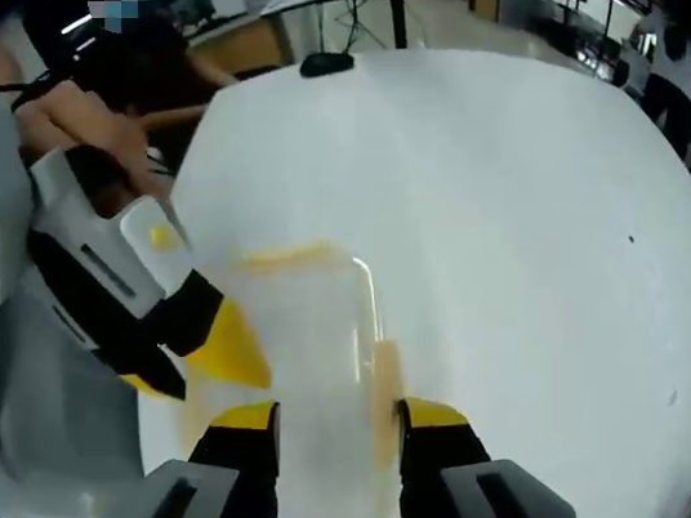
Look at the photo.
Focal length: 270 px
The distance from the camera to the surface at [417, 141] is 29cm.
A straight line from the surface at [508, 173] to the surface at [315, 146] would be 23cm long.
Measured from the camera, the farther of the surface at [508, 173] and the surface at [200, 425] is the surface at [508, 173].
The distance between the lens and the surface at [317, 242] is 25cm.
